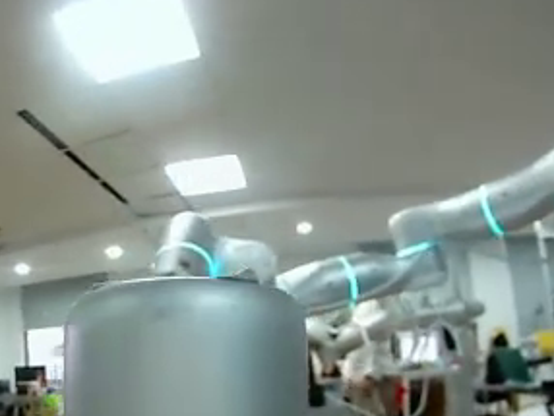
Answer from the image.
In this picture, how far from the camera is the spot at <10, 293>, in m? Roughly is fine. 5.0 metres.
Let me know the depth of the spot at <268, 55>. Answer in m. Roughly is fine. 2.3 metres.
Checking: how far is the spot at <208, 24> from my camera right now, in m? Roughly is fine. 2.0 metres.
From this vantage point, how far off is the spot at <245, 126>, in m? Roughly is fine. 3.0 metres.
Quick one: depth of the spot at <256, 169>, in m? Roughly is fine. 3.6 metres.
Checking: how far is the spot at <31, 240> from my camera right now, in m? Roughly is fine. 4.1 metres.
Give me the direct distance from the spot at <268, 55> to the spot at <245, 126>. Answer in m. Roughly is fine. 0.8 metres.
